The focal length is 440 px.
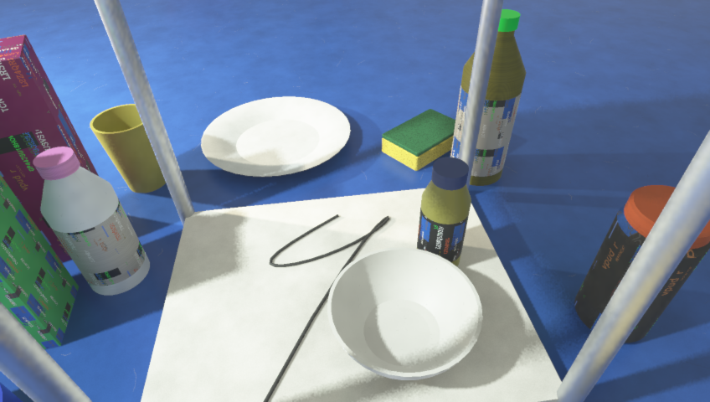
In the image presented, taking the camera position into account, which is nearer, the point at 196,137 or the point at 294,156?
the point at 294,156

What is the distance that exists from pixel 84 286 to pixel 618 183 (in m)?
0.62

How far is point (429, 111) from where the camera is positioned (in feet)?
2.09

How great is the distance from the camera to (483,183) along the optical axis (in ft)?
1.80

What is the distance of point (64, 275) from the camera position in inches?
16.57

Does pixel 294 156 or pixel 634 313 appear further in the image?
pixel 294 156

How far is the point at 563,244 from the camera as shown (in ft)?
1.55

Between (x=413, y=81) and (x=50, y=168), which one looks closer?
(x=50, y=168)

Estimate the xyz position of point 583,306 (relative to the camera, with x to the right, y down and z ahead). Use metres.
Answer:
(0.203, 0.094, 0.388)

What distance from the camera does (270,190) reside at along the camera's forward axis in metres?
0.56

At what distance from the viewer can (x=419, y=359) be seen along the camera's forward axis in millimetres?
353

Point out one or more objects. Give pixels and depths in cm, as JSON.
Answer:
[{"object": "sponge", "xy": [419, 139], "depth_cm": 58.2}, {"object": "cup", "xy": [129, 147], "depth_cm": 50.6}, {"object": "bowl", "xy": [404, 312], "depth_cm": 38.8}]

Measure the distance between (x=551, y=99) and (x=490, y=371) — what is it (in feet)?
1.72

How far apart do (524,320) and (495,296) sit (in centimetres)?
3.3

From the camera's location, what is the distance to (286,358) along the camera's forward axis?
36.2 centimetres

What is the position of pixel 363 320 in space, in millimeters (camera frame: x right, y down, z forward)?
(8, 104, 381)

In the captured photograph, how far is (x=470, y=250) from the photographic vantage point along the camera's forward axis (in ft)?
1.47

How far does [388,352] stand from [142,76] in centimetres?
32.3
